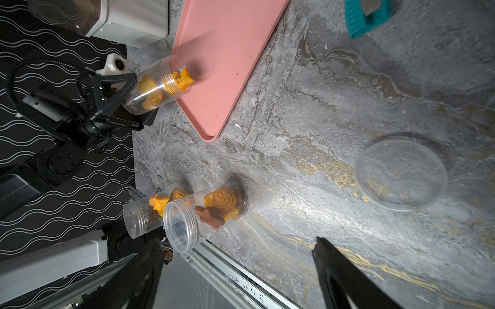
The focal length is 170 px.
Which gripper side, right or left, should face the jar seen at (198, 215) for a sideways push, as the camera sees it?
a) right
b) left
Answer: b)
Should the gripper head left in the camera's view if it wants to get sideways closer to the jar?
a) yes
b) no
Answer: a)
